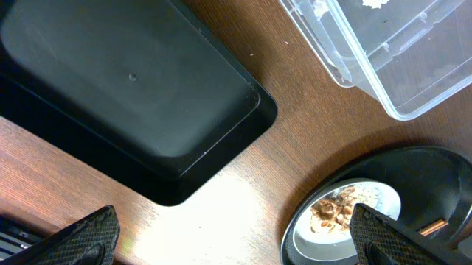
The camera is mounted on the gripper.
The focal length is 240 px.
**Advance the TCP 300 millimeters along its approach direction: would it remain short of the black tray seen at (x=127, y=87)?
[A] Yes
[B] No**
B

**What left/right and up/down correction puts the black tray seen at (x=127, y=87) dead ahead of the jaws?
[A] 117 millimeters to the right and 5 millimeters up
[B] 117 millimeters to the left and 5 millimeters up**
B

